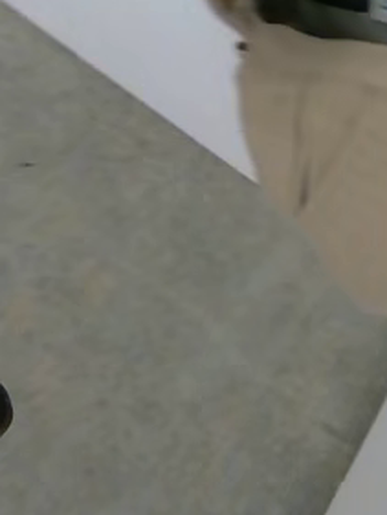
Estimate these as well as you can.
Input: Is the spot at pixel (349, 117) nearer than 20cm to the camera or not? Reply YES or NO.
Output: NO
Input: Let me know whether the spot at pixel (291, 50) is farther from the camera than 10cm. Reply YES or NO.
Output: YES
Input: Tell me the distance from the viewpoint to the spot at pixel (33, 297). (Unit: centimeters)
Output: 57.9cm
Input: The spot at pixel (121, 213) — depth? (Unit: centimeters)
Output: 59.8cm
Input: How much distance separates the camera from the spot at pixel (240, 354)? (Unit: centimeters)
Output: 62.0cm
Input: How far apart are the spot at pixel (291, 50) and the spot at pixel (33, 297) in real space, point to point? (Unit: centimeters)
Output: 37.9cm
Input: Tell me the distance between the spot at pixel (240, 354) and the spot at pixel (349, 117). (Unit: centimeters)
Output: 36.1cm
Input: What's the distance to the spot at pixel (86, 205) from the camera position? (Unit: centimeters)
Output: 59.2cm
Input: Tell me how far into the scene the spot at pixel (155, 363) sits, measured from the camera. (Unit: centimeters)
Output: 60.2cm
